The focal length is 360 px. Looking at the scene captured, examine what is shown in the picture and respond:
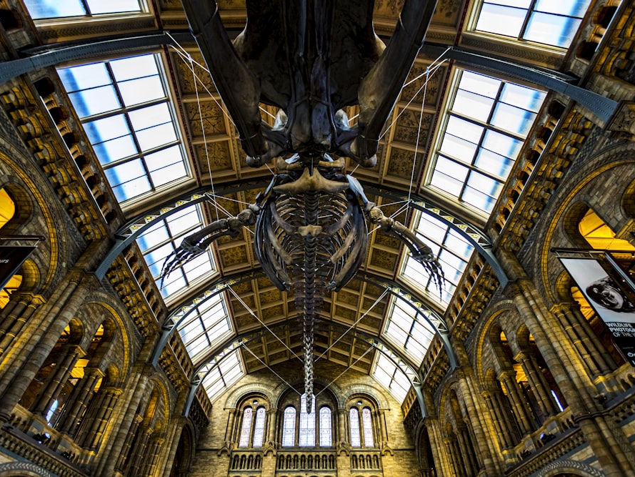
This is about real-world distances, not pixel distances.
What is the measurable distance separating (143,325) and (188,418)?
7598 millimetres

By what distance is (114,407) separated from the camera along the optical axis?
12199 mm

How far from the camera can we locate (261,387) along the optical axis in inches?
904

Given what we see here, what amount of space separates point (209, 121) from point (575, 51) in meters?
10.3

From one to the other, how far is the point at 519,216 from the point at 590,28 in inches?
189

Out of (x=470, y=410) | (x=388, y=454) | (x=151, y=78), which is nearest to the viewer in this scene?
(x=151, y=78)

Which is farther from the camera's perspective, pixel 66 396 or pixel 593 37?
pixel 66 396

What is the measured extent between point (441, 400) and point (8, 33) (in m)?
19.4

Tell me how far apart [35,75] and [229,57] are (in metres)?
7.14

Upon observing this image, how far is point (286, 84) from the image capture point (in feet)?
14.7

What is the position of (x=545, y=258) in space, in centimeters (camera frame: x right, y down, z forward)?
(629, 55, 994)

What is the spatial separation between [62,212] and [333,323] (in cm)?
1486

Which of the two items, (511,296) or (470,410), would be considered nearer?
(511,296)

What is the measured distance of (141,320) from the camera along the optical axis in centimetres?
1356

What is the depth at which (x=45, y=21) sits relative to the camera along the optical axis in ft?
26.0

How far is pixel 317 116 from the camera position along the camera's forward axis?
4559 millimetres

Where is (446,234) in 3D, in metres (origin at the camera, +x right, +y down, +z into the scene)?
(5.09, -0.17, 14.12)

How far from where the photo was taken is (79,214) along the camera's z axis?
10.1 metres

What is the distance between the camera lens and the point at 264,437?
20.7 m

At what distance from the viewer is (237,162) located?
13558mm

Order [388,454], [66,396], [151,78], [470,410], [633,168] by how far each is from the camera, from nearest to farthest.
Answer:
[633,168], [151,78], [470,410], [66,396], [388,454]

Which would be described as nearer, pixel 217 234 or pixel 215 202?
pixel 217 234

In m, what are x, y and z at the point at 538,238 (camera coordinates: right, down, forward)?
(6.20, 0.00, 10.08)
